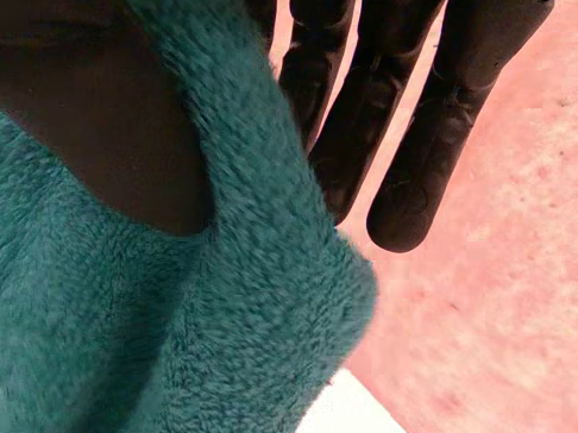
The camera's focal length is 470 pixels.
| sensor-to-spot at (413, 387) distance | 61.6 cm |
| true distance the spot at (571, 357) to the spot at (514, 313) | 7.1 cm |
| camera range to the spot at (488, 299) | 58.0 cm |
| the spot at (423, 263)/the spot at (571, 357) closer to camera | The spot at (571, 357) |
